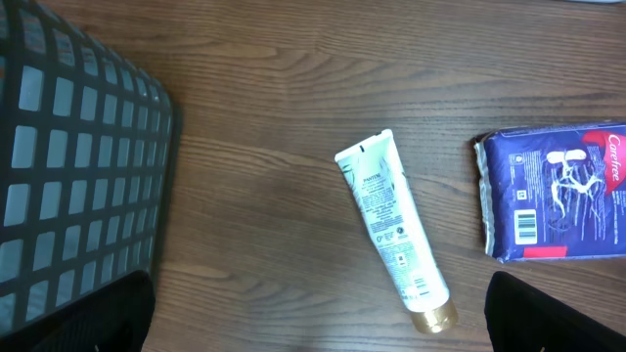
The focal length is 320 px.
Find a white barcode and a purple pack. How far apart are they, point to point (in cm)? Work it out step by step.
White barcode: pixel (524, 215), depth: about 29.8 cm
Purple pack: pixel (553, 167), depth: about 29.1 cm
Offset across the image: about 5.0 cm
Depth offset = 29.8 - 29.1 = 0.7 cm
Straight-line distance = sqrt(offset across the image^2 + depth offset^2) = sqrt(5.0^2 + 0.7^2) = 5.0 cm
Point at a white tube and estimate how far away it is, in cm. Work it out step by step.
Position in the image: (368, 161)
Edges: (361, 141), (445, 328)
Span in pixels = sqrt((445 - 361)^2 + (328 - 141)^2) = 205 px
Actual span: about 21.4 cm
Distance from the camera = focal length * actual span / span in pixels = 320 * 21.4 / 205 = 33.4 cm
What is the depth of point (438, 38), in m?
0.36
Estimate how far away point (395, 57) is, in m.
0.37
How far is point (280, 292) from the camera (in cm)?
39.4
